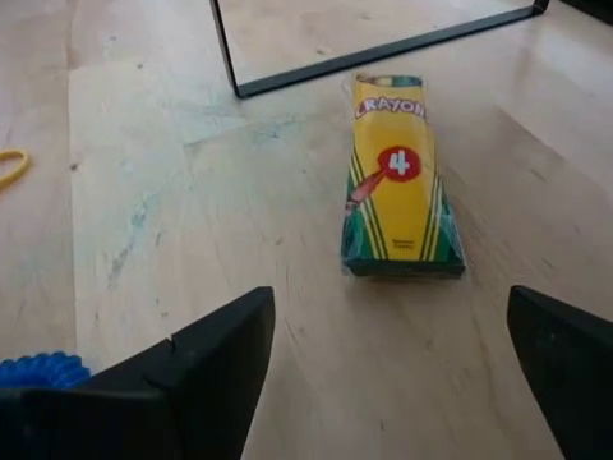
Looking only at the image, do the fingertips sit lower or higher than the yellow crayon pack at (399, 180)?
The fingertips are lower in the image.
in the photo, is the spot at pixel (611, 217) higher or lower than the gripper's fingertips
The spot at pixel (611, 217) is higher in the photo.
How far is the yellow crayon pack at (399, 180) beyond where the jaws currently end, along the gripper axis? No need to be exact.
4 cm along the approach axis.
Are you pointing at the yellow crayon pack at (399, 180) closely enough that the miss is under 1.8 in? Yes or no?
yes
